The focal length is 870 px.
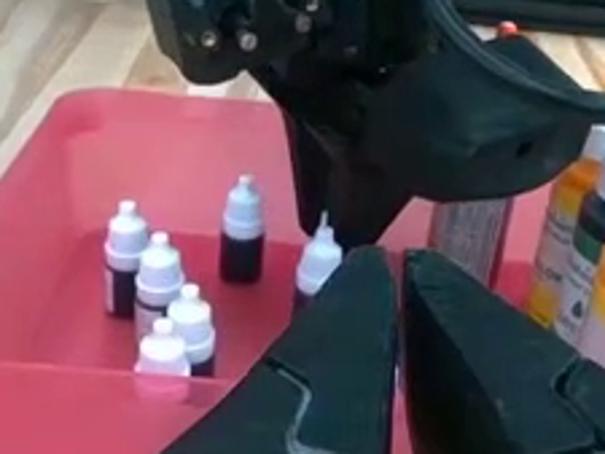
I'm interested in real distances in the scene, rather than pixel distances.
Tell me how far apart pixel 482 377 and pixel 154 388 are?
19.0 cm

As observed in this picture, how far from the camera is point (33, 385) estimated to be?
25.1 centimetres

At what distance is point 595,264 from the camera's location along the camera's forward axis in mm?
309

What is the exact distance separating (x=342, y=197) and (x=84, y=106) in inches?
5.14

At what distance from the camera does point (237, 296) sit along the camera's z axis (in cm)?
37.8

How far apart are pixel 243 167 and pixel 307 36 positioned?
0.434ft

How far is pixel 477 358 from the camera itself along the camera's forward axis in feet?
0.25

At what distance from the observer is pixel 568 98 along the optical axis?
8.79 inches

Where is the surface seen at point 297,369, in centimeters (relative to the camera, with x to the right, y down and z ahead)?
(0.0, 1.2, 7.5)

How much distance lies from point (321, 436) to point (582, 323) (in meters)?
0.26

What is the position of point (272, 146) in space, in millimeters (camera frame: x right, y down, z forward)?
(-13, -36, 393)

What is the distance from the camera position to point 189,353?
296 mm

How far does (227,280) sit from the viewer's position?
1.261 feet

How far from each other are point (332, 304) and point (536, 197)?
12.75 inches

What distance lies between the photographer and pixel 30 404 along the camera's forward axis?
25.5cm

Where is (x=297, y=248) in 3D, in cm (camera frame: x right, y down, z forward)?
(-0.2, 0.9, 41.4)

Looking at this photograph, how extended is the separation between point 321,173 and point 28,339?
129 millimetres

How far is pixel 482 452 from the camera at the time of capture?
0.237 ft
